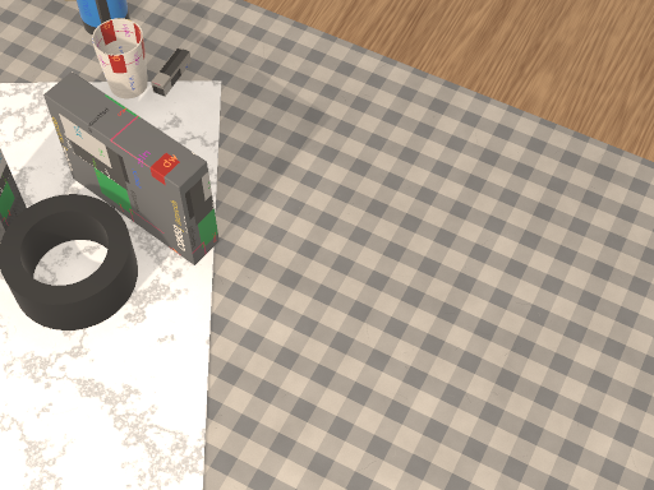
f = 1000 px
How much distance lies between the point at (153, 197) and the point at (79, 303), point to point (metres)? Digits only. 0.110
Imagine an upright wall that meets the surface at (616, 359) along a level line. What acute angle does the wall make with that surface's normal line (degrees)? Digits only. 0
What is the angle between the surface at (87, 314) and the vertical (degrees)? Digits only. 0
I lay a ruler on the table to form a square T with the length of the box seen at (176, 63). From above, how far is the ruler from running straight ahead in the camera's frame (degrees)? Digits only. 64
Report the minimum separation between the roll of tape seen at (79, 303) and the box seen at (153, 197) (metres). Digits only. 0.018
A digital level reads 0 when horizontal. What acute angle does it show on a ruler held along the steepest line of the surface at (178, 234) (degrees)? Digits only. 90
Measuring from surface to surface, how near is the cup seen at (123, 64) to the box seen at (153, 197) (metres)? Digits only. 0.071
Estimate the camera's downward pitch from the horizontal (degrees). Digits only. 58
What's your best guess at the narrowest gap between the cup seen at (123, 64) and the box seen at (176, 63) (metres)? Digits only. 0.007
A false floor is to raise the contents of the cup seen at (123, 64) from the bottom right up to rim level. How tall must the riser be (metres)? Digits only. 0.064
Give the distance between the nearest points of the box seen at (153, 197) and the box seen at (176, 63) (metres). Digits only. 0.094
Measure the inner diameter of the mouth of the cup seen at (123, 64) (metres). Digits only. 0.046
